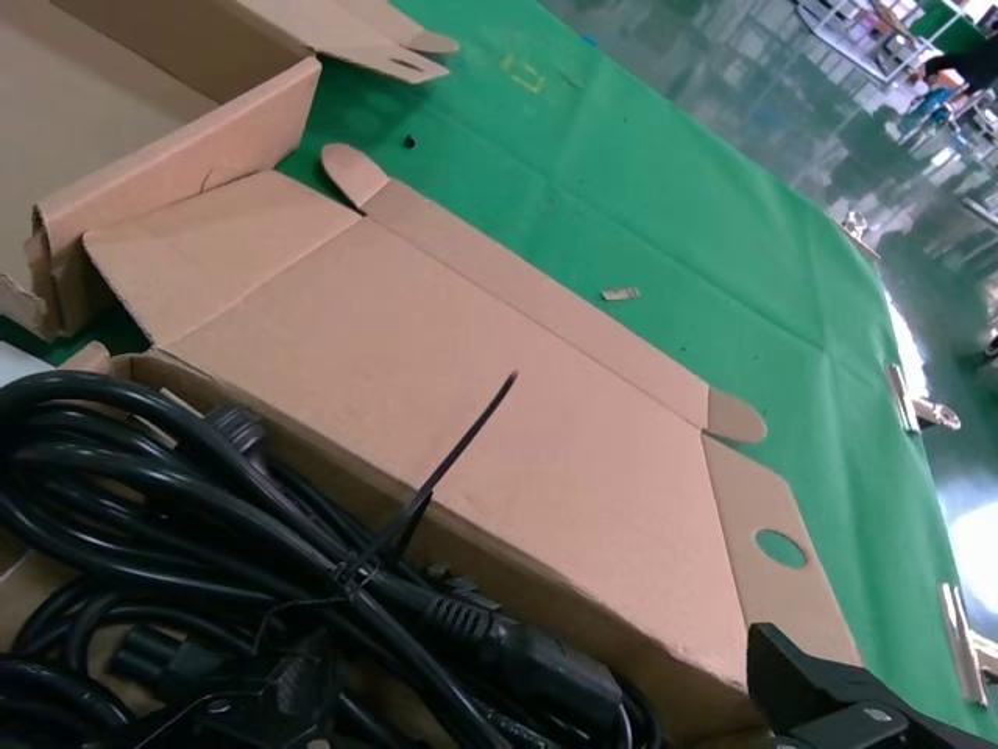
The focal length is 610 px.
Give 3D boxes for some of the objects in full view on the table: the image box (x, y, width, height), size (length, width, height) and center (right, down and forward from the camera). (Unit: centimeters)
- open brown cardboard box: [83, 147, 775, 594]; [32.6, 21.3, 5.3]; [1.7, 0.7, 28.4] cm

